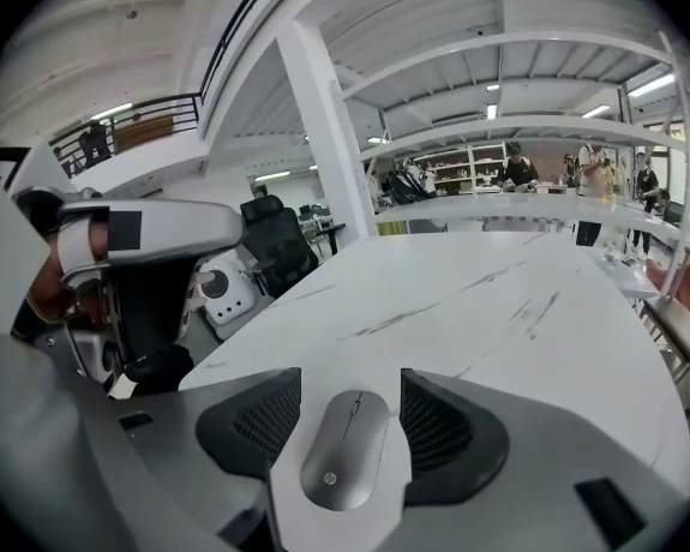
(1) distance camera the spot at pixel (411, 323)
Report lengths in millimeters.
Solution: 240 millimeters
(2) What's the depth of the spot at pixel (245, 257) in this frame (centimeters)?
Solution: 389 centimeters
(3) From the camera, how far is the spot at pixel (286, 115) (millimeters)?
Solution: 2340 millimeters
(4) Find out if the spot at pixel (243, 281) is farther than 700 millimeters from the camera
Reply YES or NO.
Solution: YES
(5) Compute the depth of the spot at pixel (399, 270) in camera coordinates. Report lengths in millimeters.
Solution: 380 millimeters
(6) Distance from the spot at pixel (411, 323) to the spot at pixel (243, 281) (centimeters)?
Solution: 109 centimeters
